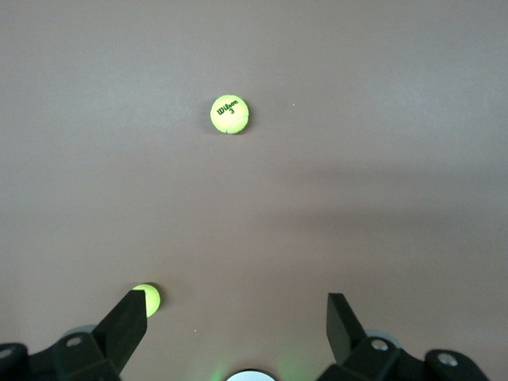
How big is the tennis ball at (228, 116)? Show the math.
True size ≈ 6.6 cm
Edge pixels: (226, 133), (232, 95)
Size in pixels = √((232 - 226)² + (133 - 95)²) = 38 px
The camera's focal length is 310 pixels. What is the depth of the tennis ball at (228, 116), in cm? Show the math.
Depth = focal length · true size / size in pixels = 310 · 6.6 / 38 = 53.8 cm
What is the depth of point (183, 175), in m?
0.617
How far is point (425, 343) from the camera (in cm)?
69.6
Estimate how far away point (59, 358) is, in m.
0.101
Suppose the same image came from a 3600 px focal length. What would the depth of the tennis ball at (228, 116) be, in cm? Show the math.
Depth = focal length · true size / size in pixels = 3600 · 6.6 / 38 = 625.3 cm
